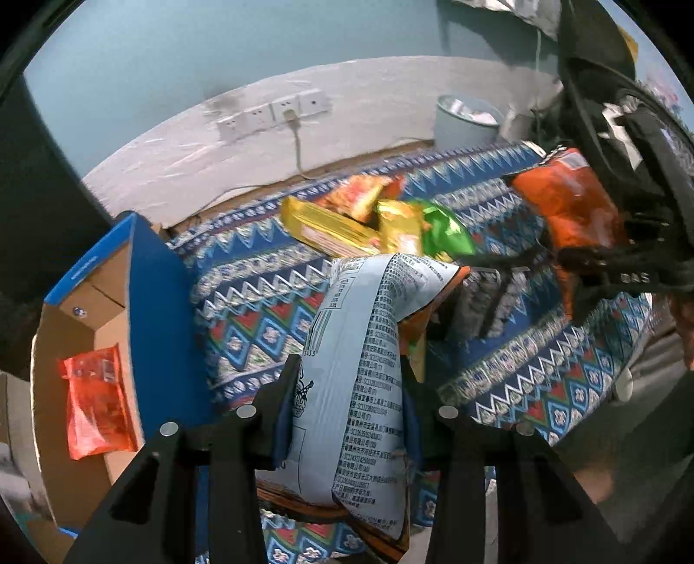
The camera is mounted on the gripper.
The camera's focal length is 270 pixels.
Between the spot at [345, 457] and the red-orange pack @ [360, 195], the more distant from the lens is the red-orange pack @ [360, 195].
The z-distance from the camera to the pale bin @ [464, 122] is 626 mm.
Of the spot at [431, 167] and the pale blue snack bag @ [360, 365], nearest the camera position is the pale blue snack bag @ [360, 365].
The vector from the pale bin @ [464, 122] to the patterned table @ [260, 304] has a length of 780 mm.
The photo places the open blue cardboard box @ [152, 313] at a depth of 182 mm.
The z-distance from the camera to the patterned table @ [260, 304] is 262 mm.
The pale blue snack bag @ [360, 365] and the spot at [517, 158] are 477 mm apart.
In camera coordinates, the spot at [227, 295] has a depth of 262 mm.
